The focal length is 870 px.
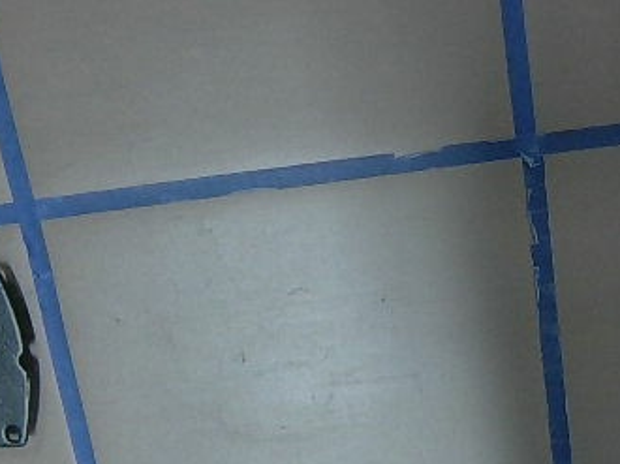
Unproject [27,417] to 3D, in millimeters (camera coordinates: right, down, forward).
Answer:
(-139, 92, 447)

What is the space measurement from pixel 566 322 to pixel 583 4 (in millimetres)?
148

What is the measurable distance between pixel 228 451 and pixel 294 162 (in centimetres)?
15.1

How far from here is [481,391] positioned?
1.388ft

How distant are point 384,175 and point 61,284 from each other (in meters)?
0.17

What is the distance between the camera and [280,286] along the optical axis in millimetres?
428

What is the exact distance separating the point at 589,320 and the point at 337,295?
124 mm

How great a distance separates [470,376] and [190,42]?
0.674 ft

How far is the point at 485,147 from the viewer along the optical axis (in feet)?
1.32

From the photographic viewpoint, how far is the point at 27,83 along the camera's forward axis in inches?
16.85

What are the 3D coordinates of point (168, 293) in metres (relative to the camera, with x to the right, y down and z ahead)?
(-0.068, 0.031, 0.436)

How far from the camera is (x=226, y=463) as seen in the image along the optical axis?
1.467ft

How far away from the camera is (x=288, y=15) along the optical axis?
407 millimetres

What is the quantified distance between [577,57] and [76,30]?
228 mm

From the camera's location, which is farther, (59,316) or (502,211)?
(59,316)

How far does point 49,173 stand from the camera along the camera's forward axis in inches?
17.07

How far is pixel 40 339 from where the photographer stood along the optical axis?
1.470ft

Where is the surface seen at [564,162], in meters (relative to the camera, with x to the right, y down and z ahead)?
(0.119, -0.033, 0.400)

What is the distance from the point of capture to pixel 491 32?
395mm

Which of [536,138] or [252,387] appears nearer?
[536,138]
